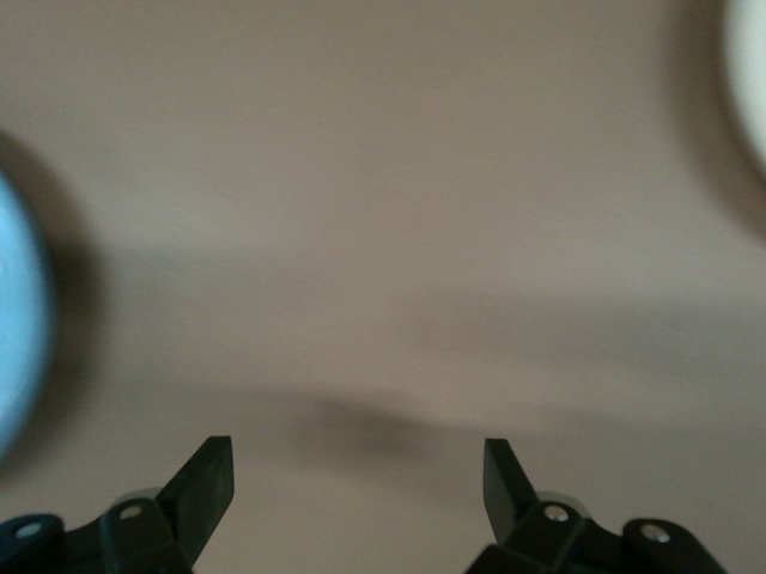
Q: How much more must the gripper move forward for its fingers to be level with the blue plate at pixel [13, 348]?
A: 3cm
B: 5cm
A: B
Q: what's the in-plane offset to the blue plate at pixel [13, 348] from the tool tip's line
A: 16cm to the right; 3cm up
B: 16cm to the left; 3cm down
C: 16cm to the right; 3cm down
D: 16cm to the left; 3cm up
A: D
